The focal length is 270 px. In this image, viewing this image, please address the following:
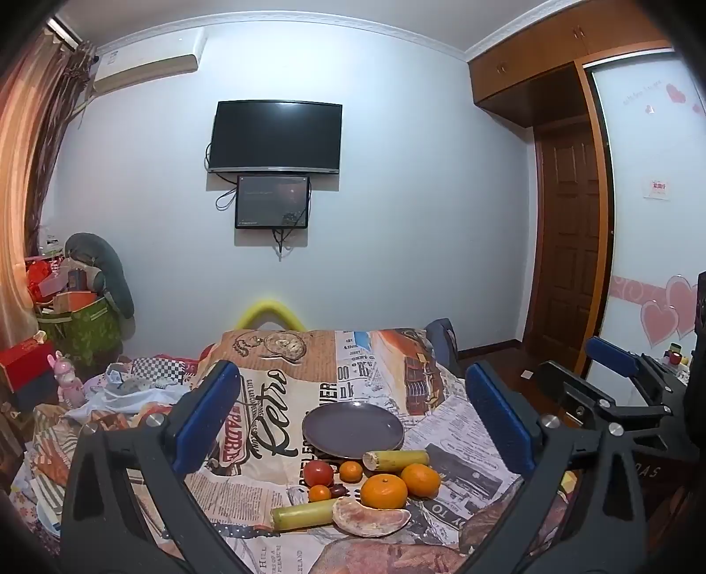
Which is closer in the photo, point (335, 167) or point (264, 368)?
point (264, 368)

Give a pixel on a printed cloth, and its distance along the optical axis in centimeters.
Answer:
(274, 423), 47.8 centimeters

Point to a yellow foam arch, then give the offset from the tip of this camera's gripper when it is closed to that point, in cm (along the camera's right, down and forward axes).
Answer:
(271, 307), offset (-46.6, 9.1, 134.6)

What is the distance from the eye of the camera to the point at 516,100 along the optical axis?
1384 mm

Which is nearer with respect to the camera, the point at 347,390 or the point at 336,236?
the point at 347,390

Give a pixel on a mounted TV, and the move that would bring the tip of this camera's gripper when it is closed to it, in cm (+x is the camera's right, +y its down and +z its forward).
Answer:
(276,136), offset (-42.3, -84.3, 114.9)

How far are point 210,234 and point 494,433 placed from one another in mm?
1554

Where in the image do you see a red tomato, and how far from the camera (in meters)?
[318, 474], 0.332 meters

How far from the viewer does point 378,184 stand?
156.3 cm

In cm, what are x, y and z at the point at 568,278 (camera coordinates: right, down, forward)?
(168.1, -5.0, 164.7)

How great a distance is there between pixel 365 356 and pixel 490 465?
47.5 cm

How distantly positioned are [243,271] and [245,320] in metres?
0.280

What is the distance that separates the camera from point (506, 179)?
184.3cm

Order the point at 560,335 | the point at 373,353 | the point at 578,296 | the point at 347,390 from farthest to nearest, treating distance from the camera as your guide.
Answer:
the point at 560,335 → the point at 578,296 → the point at 373,353 → the point at 347,390

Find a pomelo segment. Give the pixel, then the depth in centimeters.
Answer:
(369, 518), 25.4 centimeters

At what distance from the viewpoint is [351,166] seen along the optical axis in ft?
4.910

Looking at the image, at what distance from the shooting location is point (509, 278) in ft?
6.636

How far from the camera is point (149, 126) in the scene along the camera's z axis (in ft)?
3.542

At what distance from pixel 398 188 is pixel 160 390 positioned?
158.9 centimetres

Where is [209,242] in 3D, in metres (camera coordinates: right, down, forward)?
(-0.802, -0.234, 1.348)

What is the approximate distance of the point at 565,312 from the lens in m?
1.664

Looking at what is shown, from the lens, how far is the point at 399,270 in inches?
67.11

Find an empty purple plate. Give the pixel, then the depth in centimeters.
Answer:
[353,430], 48.0 centimeters
